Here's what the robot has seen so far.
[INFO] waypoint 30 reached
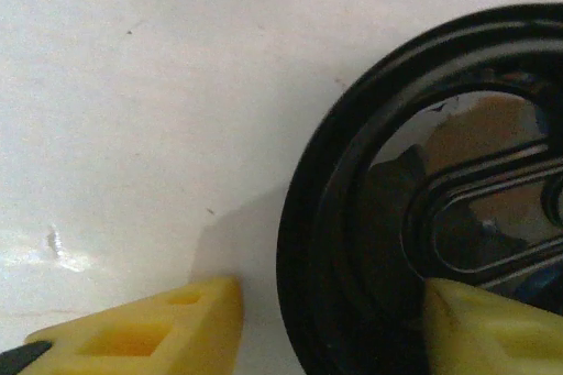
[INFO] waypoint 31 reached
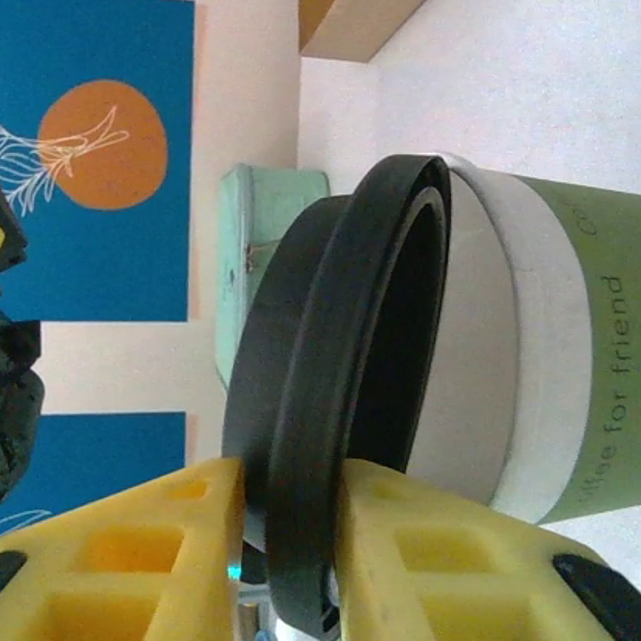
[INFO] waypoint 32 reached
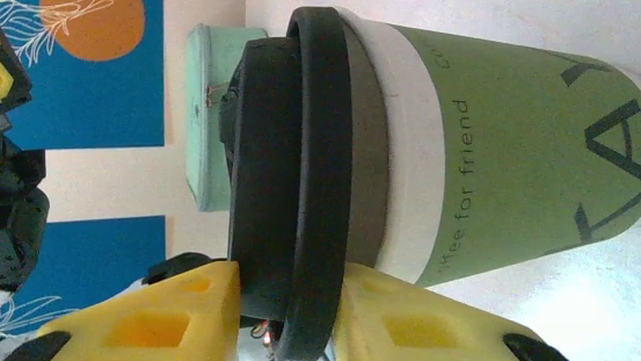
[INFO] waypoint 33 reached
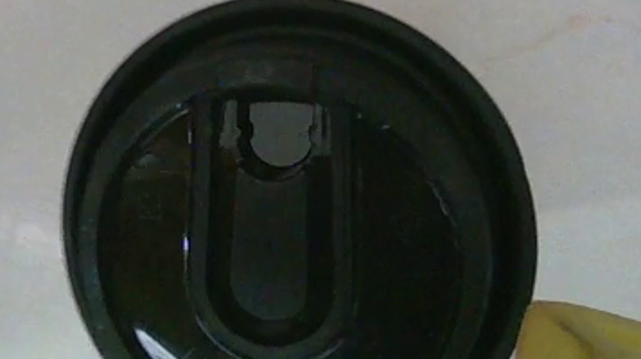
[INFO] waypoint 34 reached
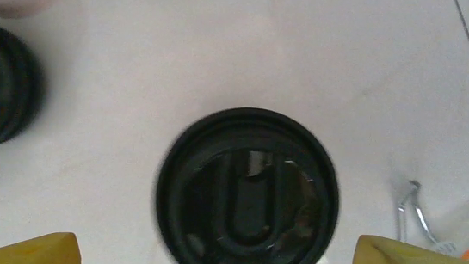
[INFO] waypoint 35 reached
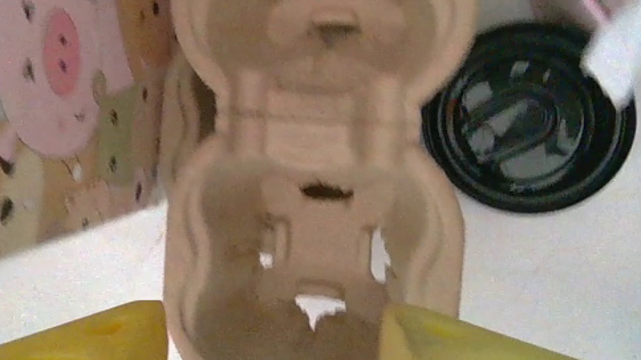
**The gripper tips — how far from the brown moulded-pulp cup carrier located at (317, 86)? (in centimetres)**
Distance is 11.0 centimeters.

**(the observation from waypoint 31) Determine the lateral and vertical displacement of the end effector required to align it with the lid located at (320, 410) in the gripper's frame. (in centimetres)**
Needs 0.4 centimeters right and 2.1 centimeters up to point at the lid located at (320, 410).

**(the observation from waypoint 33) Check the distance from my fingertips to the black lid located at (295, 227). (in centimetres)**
Something like 2.7 centimeters.

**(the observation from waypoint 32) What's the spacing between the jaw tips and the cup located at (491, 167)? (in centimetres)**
5.5 centimeters.

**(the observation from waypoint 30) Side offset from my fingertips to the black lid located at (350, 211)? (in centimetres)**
Approximately 0.4 centimeters right.

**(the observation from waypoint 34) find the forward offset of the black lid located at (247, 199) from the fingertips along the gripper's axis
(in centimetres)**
Approx. 4.7 centimeters.

